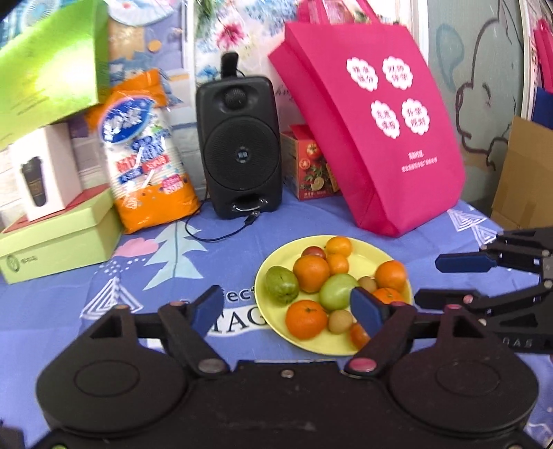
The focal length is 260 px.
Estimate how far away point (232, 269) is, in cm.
33.0
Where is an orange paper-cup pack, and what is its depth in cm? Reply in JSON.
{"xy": [145, 152], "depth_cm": 36.8}
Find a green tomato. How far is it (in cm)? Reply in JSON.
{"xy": [338, 292], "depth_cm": 25.8}
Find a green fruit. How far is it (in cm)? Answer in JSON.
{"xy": [281, 284], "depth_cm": 26.8}
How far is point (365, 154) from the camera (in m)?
0.34
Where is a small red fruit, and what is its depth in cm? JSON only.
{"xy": [314, 251], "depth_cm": 32.2}
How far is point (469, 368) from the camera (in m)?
0.05
